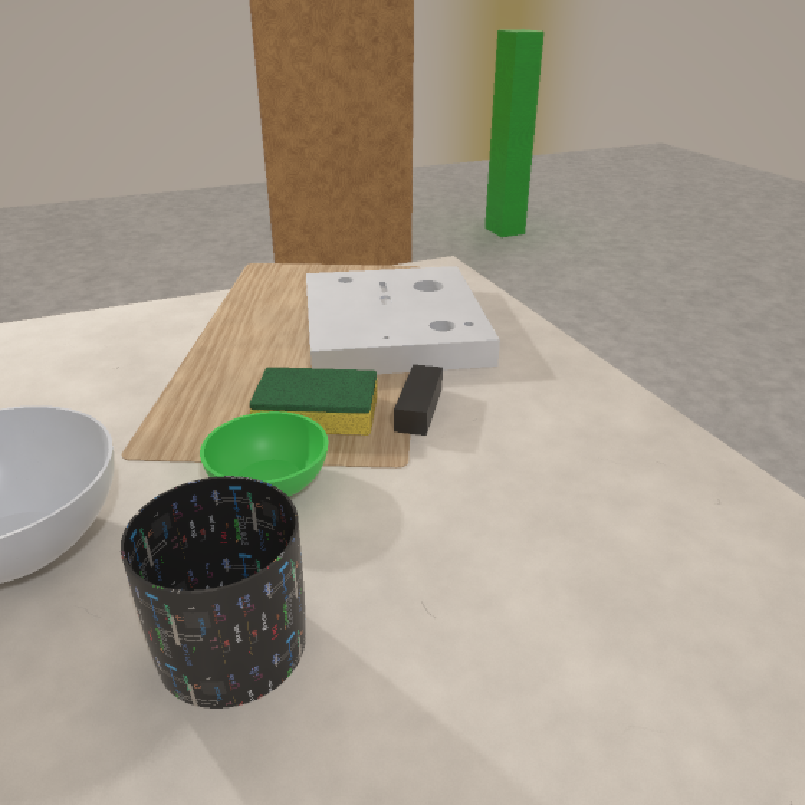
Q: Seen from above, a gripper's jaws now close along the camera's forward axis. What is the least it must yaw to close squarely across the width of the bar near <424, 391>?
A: 78 deg
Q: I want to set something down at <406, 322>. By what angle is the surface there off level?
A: 0 deg
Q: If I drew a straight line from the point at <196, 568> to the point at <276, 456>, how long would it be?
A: 149 mm
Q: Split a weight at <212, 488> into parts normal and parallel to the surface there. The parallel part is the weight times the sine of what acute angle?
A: 90 deg
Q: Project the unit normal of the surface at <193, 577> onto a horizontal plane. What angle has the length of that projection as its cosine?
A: 2 deg
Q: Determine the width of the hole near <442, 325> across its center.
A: 27 mm
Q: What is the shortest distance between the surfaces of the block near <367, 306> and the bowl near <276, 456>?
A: 118 mm
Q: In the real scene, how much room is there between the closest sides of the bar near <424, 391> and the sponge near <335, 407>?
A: 19 mm
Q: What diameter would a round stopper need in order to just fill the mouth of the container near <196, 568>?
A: 87 mm
